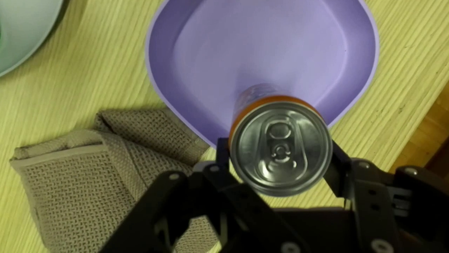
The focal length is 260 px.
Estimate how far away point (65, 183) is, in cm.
25.7
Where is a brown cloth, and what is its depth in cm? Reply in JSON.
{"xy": [88, 171], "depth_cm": 25.4}
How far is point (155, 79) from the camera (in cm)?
23.0
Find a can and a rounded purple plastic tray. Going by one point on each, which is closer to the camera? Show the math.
Can: at (279, 135), depth ≈ 14.4 cm
Rounded purple plastic tray: at (225, 46), depth ≈ 25.3 cm
Depths: 14.4 < 25.3
Answer: can
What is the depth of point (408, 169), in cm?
12.0
